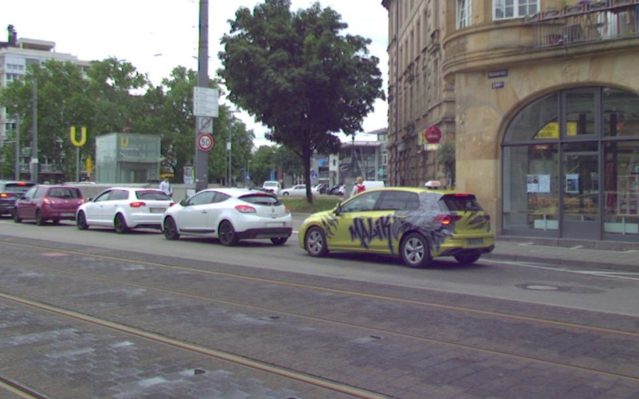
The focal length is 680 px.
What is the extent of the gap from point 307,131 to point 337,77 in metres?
5.28

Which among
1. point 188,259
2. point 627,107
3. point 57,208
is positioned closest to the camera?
point 188,259

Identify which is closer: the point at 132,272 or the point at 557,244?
the point at 132,272

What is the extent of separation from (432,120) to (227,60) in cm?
1066

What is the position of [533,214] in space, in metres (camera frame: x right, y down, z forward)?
(5.46, 0.35, 17.04)

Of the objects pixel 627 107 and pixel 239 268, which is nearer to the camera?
pixel 239 268

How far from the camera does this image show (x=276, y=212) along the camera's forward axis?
16626 mm

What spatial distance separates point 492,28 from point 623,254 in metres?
6.40

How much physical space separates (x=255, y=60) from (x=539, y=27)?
1903cm

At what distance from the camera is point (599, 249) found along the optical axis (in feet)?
49.6

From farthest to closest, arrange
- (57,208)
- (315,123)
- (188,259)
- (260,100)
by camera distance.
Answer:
1. (315,123)
2. (260,100)
3. (57,208)
4. (188,259)

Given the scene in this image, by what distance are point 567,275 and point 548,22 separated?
7.49m

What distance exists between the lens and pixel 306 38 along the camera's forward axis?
3574cm

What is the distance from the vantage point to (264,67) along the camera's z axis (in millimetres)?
33077

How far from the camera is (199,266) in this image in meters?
11.7

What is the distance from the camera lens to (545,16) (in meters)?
15.7

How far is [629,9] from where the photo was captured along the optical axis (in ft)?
49.6

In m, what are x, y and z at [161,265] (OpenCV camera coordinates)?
(-2.65, 1.08, 11.76)

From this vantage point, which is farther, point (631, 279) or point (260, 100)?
point (260, 100)

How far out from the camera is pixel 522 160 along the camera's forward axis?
66.5 ft

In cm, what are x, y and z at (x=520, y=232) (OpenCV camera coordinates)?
(512, 81, 1706)

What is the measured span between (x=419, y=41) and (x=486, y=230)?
2800cm

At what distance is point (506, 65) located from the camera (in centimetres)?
1687
